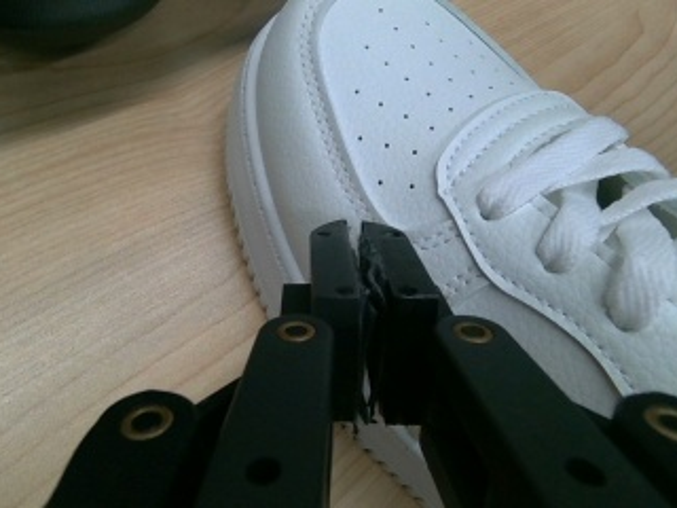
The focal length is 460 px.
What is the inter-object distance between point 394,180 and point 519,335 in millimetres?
44

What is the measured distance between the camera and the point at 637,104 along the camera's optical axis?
10.03 inches

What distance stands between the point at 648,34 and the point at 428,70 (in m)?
0.241

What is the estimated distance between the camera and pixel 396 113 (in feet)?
0.381

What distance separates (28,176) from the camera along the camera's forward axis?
13.4 centimetres

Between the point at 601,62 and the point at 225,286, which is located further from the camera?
the point at 601,62

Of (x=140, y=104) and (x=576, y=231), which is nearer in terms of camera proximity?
(x=576, y=231)

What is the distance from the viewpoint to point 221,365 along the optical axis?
136mm

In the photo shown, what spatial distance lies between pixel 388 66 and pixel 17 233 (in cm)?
11.5

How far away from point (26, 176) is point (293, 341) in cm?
11.7

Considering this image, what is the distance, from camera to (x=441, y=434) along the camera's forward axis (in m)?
0.073

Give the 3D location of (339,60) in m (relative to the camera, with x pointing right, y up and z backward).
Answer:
(0.000, 0.050, -0.119)

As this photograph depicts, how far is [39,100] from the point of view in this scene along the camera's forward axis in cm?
14.3

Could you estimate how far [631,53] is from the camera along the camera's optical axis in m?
0.270

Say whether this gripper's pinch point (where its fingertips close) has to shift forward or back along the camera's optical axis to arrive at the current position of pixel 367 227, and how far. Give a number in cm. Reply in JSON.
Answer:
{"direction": "back", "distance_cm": 2.1}

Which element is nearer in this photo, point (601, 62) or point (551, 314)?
point (551, 314)

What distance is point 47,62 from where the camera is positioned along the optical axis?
0.487 feet

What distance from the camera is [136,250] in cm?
13.8

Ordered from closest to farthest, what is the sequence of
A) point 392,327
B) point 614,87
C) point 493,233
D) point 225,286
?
1. point 392,327
2. point 493,233
3. point 225,286
4. point 614,87

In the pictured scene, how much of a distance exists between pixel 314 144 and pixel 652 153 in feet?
0.698

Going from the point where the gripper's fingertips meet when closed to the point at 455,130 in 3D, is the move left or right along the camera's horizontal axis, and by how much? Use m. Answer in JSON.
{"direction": "right", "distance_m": 0.026}

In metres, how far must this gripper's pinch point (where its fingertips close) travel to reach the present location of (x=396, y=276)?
0.035

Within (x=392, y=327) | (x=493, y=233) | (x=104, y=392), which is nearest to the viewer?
(x=392, y=327)

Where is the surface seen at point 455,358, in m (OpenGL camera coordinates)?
(0.016, -0.014, -0.065)

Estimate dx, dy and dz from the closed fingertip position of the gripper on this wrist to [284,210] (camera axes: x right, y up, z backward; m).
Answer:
(-0.016, 0.018, -0.001)

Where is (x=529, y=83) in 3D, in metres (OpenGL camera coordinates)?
(0.051, 0.045, -0.125)

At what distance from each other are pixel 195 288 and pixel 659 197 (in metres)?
0.121
